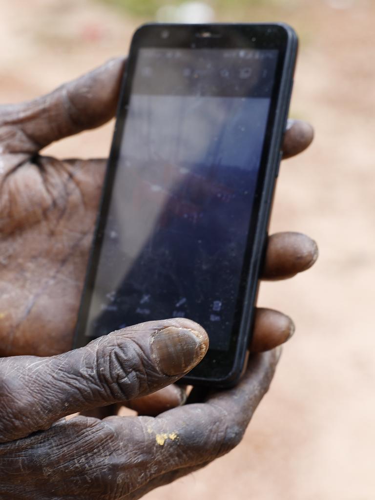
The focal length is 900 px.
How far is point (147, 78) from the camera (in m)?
0.372
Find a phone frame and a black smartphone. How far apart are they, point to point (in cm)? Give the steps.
Phone frame: at (266, 184), depth: about 34.0 cm
Black smartphone: at (192, 186), depth: about 35.6 cm
Offset in the image plane: about 2.8 cm
Depth offset = 35.6 - 34.0 = 1.6 cm
Total distance = sqrt(offset in the image plane^2 + depth offset^2) = sqrt(2.8^2 + 1.6^2) = 3.2 cm
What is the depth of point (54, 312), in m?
0.365
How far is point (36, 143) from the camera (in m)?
0.402
